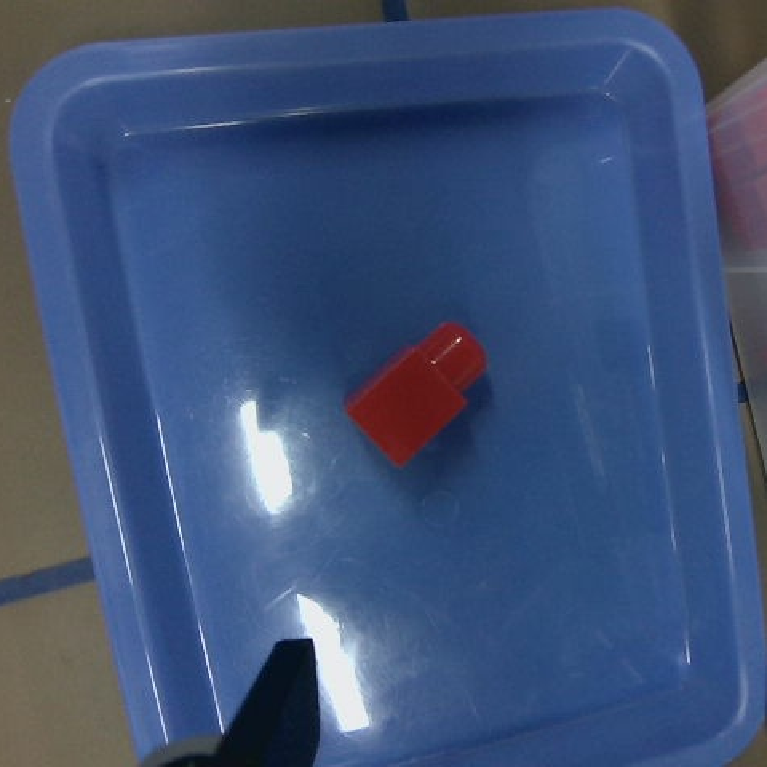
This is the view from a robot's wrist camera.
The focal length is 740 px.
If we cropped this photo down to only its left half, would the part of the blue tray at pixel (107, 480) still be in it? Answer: yes
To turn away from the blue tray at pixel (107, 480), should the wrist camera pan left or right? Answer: right
